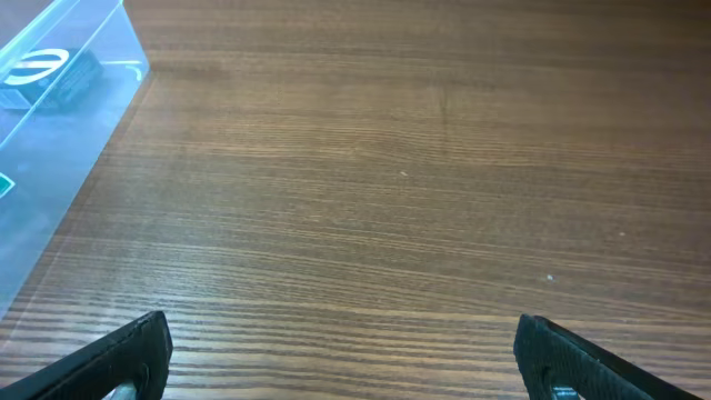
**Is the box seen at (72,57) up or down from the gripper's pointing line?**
Up

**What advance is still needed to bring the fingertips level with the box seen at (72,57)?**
Around 197 mm

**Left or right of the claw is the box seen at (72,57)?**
Left

